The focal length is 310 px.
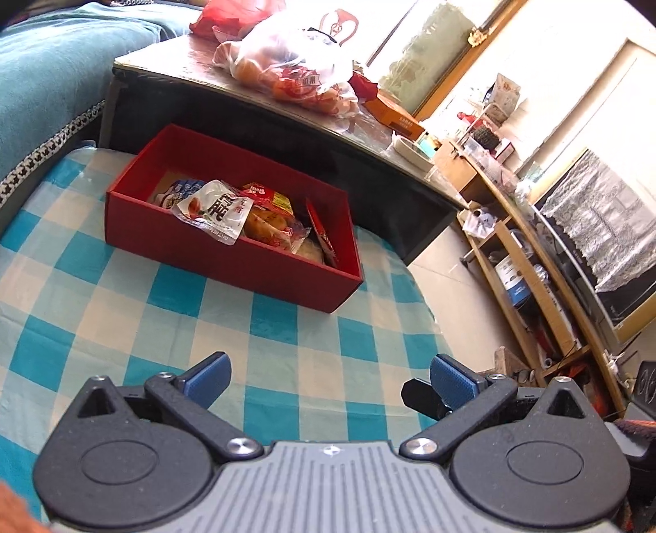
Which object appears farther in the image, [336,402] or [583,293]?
[583,293]

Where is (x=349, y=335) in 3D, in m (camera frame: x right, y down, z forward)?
(0.024, 0.063, 0.372)

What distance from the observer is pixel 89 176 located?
11.20 inches

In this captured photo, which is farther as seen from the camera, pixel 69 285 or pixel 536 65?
pixel 536 65

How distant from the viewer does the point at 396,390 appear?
1.175 ft

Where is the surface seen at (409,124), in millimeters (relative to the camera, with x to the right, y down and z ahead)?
(195, -395, 664)

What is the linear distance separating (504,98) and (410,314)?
79.23 inches

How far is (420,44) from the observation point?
2.04 metres

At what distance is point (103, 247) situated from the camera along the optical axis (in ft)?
0.83

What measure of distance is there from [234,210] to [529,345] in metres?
1.25

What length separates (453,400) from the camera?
0.11m

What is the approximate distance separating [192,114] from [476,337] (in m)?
1.17

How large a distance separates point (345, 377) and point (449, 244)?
1373mm

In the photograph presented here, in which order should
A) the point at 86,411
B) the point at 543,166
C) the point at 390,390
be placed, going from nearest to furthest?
1. the point at 86,411
2. the point at 390,390
3. the point at 543,166

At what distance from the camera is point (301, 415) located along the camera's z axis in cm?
27.5

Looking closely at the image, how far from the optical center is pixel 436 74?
2.28 metres

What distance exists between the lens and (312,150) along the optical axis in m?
0.41

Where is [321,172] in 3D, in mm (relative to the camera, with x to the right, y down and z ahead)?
(-15, -171, 444)

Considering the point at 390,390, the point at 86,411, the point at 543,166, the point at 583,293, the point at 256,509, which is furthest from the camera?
the point at 543,166

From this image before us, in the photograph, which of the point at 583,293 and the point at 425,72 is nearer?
the point at 583,293

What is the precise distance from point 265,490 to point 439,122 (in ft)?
8.30

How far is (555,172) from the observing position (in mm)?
1204

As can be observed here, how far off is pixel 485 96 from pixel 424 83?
3.262ft
